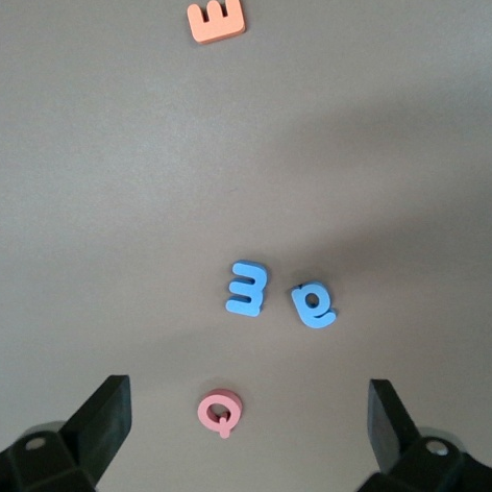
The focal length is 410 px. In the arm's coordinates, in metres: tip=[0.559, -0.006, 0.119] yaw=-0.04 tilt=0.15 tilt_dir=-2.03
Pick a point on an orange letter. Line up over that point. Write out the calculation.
Orange letter: pixel (216, 19)
Where the gripper would land: (271, 295)
Error right in the image ≈ -0.028 m
Error up in the image ≈ 0.176 m
Image right, in the arm's axes = (cos(yaw), sin(yaw)) = (cos(-0.04), sin(-0.04)) = (0.999, -0.040)
Image up, in the arm's axes = (-sin(yaw), cos(yaw)) = (0.040, 0.999)
Move = error right * image right + error up * image up = -0.028 * (0.999, -0.040) + 0.176 * (0.040, 0.999) = (-0.021, 0.177) m
New position = tip + move = (0.559, -0.006) + (-0.021, 0.177) = (0.538, 0.171) m
Distance to move = sqrt((-0.021)^2 + 0.177^2) = 0.178 m
Lined up to begin with (within 0.02 m)? 0.178 >= 0.02, so no
